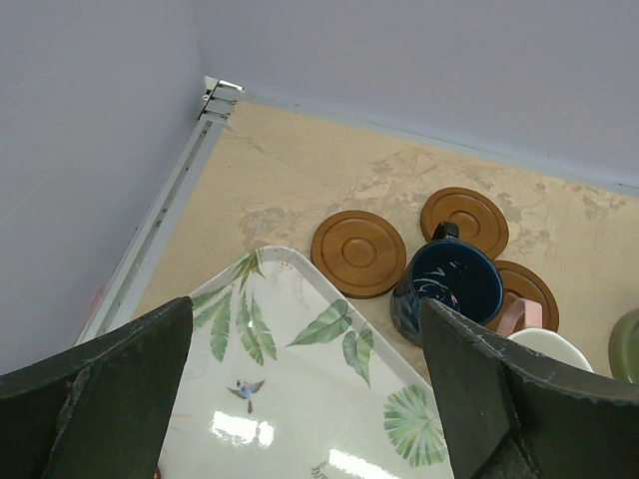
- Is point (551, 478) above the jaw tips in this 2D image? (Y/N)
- N
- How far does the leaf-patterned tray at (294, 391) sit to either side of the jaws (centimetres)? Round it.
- 2 cm left
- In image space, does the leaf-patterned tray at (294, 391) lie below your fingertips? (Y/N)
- Y
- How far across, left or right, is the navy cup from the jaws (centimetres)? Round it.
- 14 cm right
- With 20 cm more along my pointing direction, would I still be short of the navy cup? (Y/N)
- N
